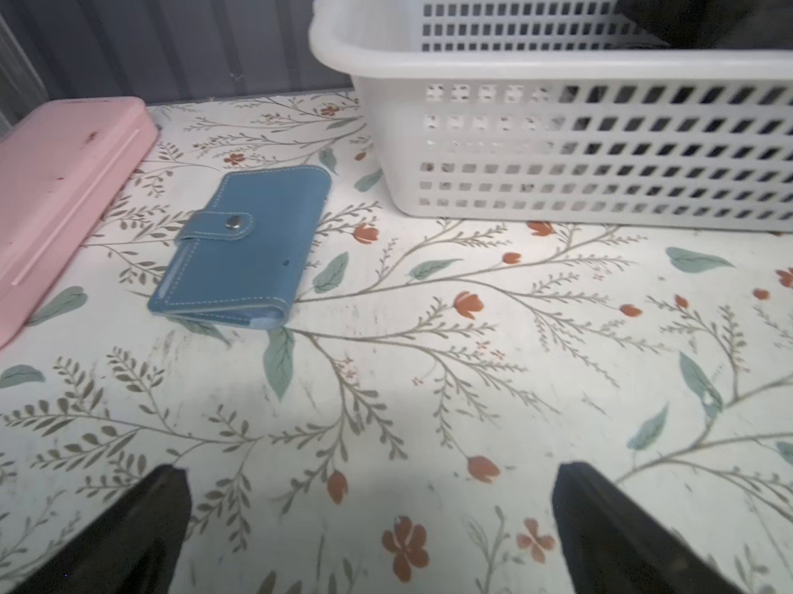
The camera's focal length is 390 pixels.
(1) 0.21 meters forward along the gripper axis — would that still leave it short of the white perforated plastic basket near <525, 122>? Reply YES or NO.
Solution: NO.
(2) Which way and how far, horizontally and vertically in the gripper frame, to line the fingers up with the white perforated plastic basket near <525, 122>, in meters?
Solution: Right 0.071 meters, then up 0.063 meters.
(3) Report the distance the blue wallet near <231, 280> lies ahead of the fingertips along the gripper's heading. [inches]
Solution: 4.2 inches.
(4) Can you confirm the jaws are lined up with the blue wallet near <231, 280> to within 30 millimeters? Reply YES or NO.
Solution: NO.
